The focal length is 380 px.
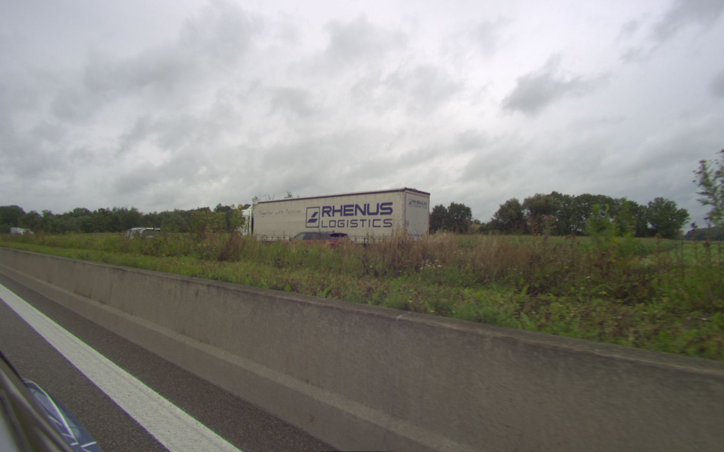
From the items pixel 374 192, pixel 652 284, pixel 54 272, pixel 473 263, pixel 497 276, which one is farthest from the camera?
pixel 374 192

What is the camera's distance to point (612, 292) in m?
3.20

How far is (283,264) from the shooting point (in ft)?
19.3

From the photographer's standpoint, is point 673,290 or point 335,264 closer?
point 673,290

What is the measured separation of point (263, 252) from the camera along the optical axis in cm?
658

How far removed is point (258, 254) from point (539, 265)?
4637 mm

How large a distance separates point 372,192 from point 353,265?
15.8m

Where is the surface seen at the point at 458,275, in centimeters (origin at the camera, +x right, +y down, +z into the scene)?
(114, 55, 421)

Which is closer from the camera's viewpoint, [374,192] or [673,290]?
[673,290]

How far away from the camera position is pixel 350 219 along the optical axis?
21780 mm

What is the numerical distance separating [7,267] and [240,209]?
1203 centimetres

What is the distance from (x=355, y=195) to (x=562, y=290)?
18580 mm

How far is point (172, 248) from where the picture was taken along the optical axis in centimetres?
878

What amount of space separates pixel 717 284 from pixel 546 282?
1246 mm

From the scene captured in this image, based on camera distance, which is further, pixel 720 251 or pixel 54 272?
pixel 54 272

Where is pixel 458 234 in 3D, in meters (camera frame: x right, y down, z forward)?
(1.24, 0.12, 4.56)

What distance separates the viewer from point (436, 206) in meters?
18.9

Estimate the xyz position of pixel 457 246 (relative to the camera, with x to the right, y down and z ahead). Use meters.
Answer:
(1.21, 0.25, 4.54)

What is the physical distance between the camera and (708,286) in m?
3.04

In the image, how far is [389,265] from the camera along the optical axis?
16.9 feet

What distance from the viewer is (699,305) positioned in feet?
8.84

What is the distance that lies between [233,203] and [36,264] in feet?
23.4

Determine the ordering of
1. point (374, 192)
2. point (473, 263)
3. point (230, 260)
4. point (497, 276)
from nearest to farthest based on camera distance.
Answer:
point (497, 276) < point (473, 263) < point (230, 260) < point (374, 192)
